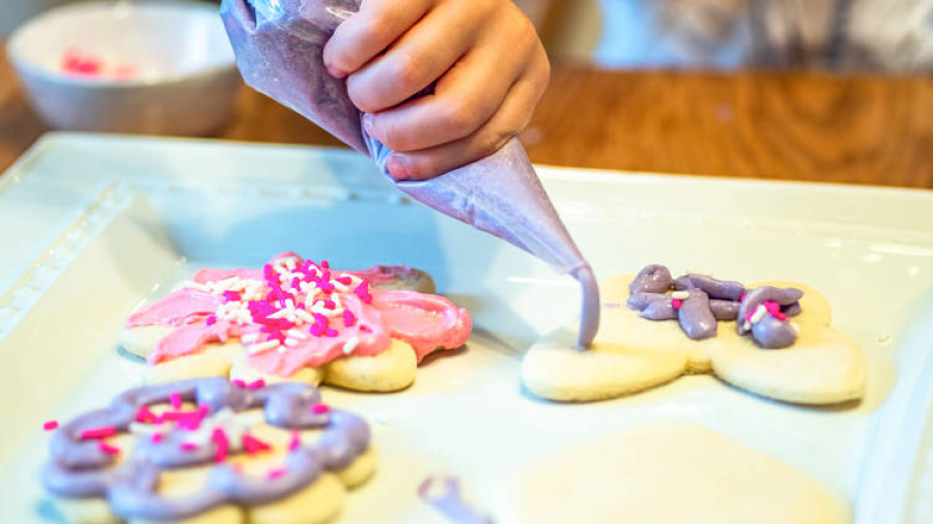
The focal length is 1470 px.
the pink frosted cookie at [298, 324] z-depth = 0.359 m.
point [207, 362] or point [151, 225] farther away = Point [151, 225].
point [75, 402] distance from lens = 0.355 m.
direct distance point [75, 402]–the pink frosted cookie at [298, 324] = 0.057 m.
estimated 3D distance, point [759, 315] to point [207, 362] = 0.135 m.
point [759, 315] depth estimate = 0.362 m.
